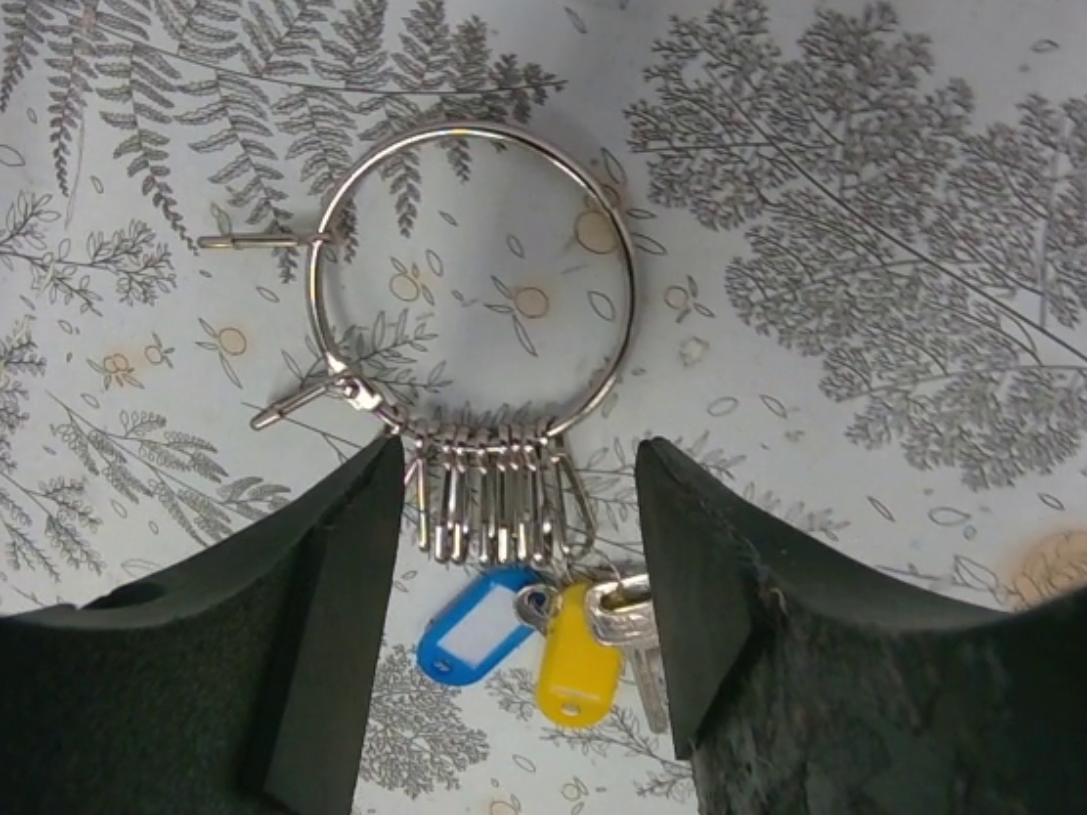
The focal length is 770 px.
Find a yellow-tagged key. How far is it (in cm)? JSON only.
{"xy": [581, 669], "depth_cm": 21.3}
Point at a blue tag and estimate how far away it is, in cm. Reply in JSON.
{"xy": [476, 630], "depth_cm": 22.1}
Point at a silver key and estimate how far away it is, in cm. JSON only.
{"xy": [620, 604], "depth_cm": 20.9}
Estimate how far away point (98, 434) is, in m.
0.237
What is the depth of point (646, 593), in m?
0.207
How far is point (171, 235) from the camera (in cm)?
21.0
